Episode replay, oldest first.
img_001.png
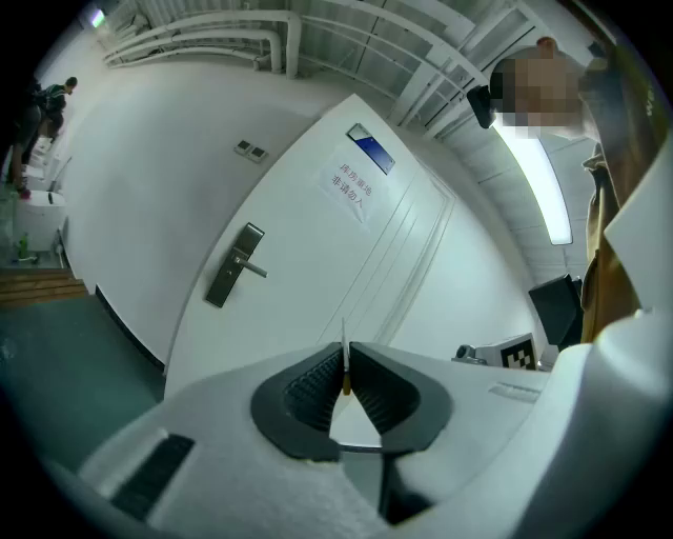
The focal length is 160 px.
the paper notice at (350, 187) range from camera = 67.2 cm
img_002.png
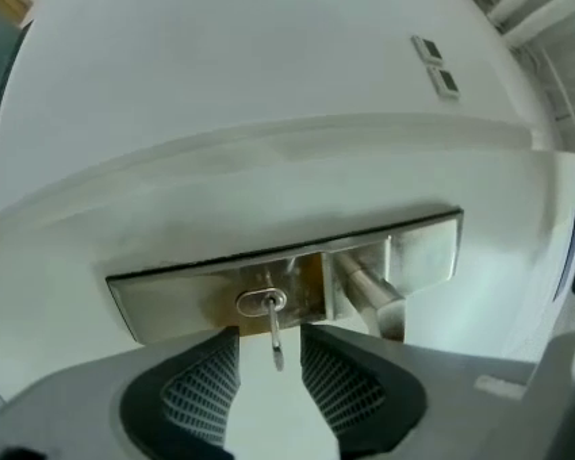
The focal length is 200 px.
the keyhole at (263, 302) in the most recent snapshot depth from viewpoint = 13.1 cm
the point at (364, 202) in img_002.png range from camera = 13.4 cm
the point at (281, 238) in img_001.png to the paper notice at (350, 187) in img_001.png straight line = 38.2 cm
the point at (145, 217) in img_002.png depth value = 11.3 cm
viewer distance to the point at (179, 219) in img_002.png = 11.7 cm
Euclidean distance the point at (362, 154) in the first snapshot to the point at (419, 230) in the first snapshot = 56.2 cm
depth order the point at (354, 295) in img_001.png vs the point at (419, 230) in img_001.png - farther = the point at (419, 230) in img_001.png
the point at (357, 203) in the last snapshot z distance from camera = 13.3 cm
